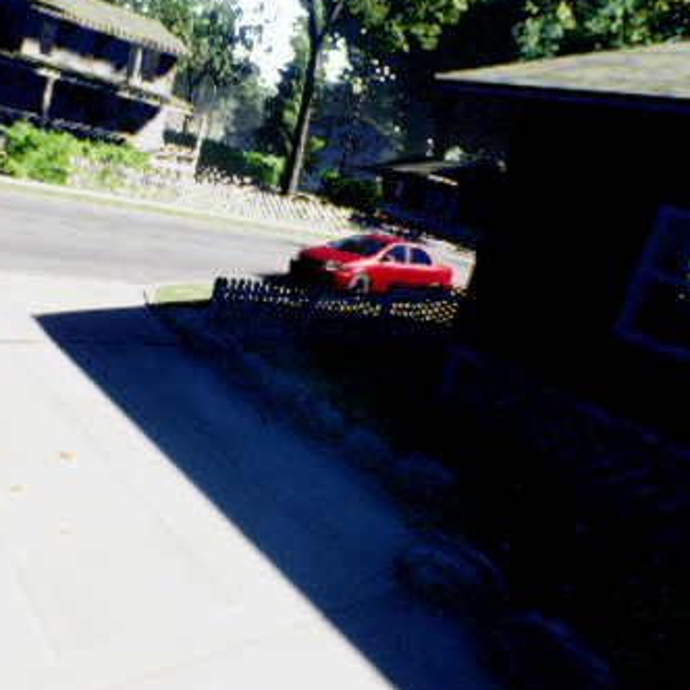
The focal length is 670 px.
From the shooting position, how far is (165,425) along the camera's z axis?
7.06 m

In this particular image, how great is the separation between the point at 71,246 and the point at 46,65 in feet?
85.8

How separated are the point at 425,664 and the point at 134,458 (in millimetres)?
3033

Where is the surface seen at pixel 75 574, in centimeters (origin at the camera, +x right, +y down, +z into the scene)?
(-186, 156, 447)

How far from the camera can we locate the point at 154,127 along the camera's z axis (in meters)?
42.7

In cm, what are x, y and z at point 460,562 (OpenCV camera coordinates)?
(85, 169, 565)

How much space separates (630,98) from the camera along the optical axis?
23.1 ft

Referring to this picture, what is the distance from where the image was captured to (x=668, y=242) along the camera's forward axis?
13.6 metres

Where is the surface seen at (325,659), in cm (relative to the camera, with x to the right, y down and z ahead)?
(-18, 202, 456)

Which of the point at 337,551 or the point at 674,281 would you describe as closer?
the point at 337,551

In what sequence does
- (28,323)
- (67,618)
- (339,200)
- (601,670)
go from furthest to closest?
1. (339,200)
2. (28,323)
3. (601,670)
4. (67,618)

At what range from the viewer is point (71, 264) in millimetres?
12427

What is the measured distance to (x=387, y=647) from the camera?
4898 millimetres

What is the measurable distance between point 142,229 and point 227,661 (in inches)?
650

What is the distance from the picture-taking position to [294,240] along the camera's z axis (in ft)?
86.9

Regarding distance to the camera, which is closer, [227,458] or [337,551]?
[337,551]

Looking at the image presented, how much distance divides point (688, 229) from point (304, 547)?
1151cm

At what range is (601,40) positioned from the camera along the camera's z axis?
70.4 m

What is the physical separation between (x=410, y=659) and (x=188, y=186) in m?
24.4

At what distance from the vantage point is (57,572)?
4.42 m

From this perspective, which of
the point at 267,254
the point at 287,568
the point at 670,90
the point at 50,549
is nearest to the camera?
the point at 50,549

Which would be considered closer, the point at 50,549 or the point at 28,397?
the point at 50,549

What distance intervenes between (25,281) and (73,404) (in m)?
4.66
